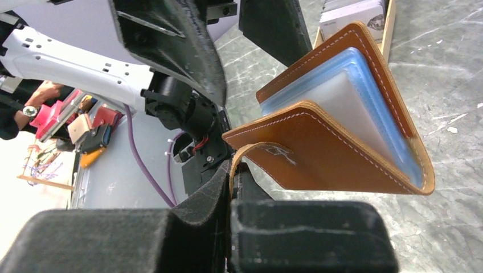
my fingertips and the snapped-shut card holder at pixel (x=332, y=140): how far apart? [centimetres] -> It's 6.4 cm.
